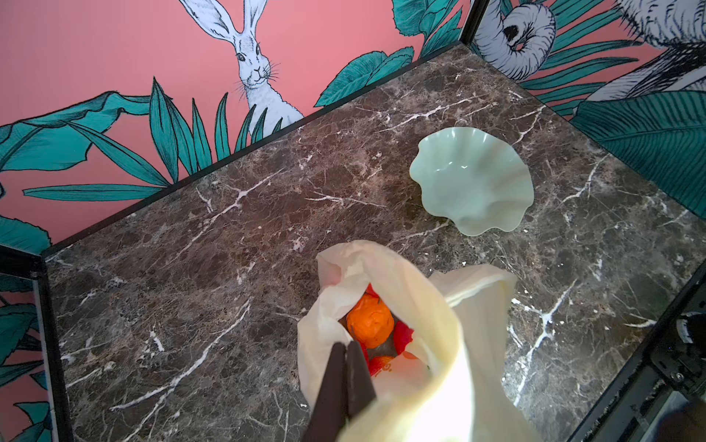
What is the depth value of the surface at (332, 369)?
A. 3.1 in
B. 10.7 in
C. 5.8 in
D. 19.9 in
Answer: A.
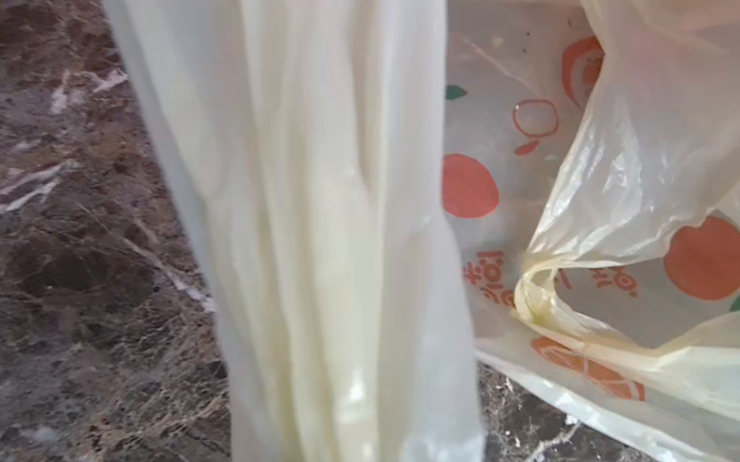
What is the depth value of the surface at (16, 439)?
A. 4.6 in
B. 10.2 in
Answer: B.
